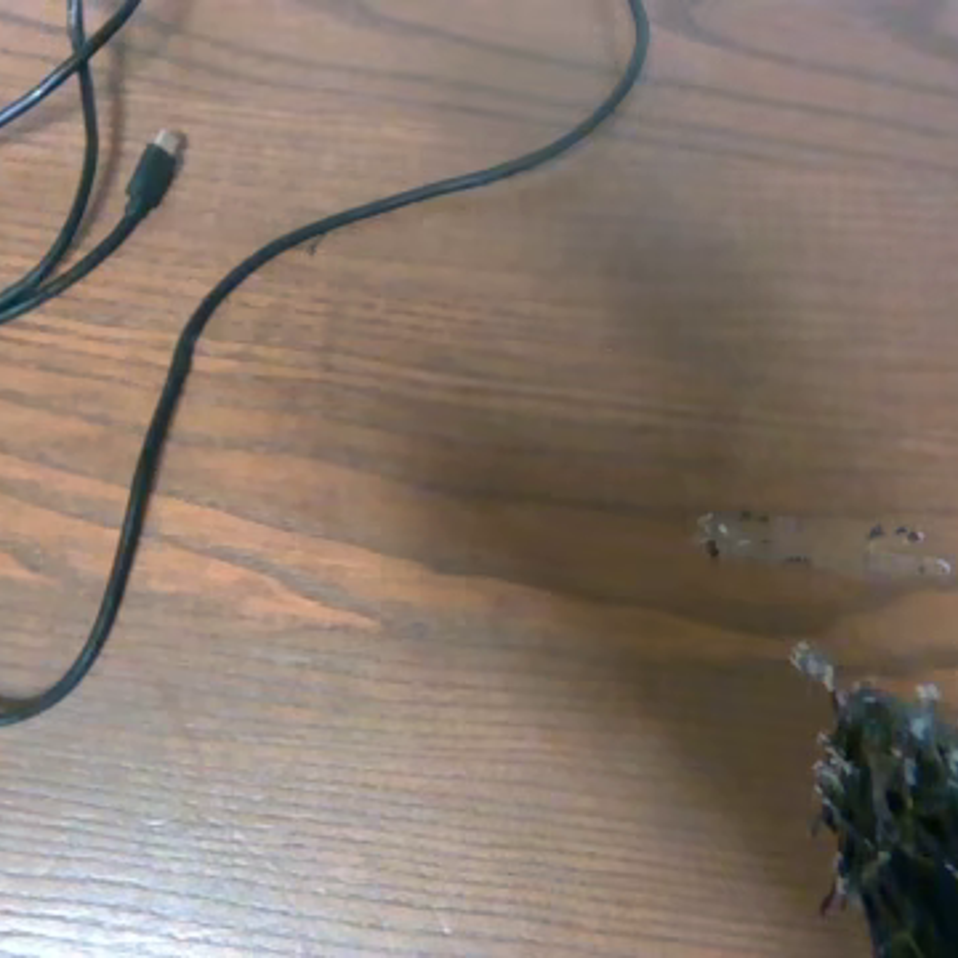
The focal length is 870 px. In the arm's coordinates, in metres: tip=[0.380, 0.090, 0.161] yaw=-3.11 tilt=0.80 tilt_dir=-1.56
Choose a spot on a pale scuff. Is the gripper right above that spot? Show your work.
Pale scuff: pixel (807, 544)
Going straight down, the gripper lands at: (362, 802)
Error right in the picture ~ 0.143 m
Error up in the picture ~ 0.079 m
Picture right, in the arm's axes = (cos(yaw), sin(yaw)) = (cos(-3.11), sin(-3.11)) = (-1.000, -0.032)
Picture up, in the arm's axes = (-sin(yaw), cos(yaw)) = (0.032, -1.000)
Move = error right * picture right + error up * picture up = 0.143 * (-1.000, -0.032) + 0.079 * (0.032, -1.000) = (-0.140, -0.084) m
Target = tip + move = (0.380, 0.090) + (-0.140, -0.084) = (0.240, 0.006) m
Length of the move = sqrt((-0.140)**2 + (-0.084)**2) = 0.163 m
Lined up (within 0.02 m)? 0.163 >= 0.02, so no
